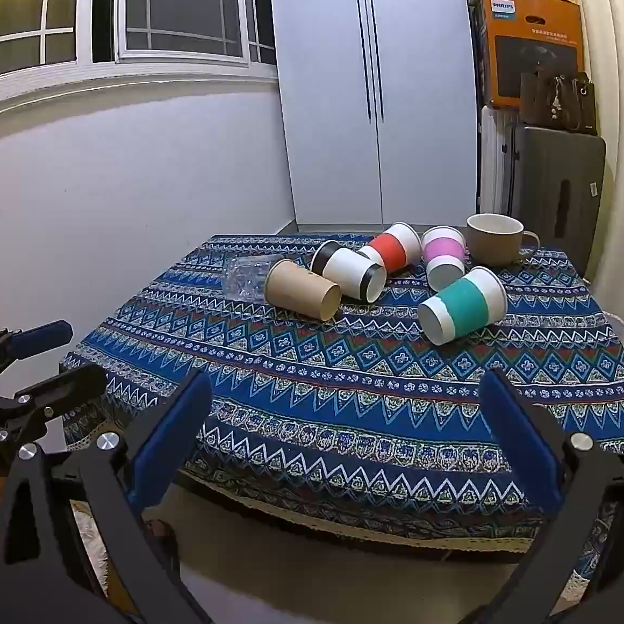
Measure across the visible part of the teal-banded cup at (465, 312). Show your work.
True size ≈ 6.1 cm
Opposite edges: (447, 285), (477, 330)
Size in the image = √((477 − 447)² + (330 − 285)²) = 54 px
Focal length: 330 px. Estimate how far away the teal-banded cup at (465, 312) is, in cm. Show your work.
Distance = focal length × true size ÷ size in the image = 330 × 6.1 ÷ 54 = 37.3 cm
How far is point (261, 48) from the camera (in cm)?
134.5
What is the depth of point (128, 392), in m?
0.325
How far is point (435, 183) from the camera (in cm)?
155.2
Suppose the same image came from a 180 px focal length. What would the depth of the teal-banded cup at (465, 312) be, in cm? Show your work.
Distance = focal length × true size ÷ size in the image = 180 × 6.1 ÷ 54 = 20.3 cm
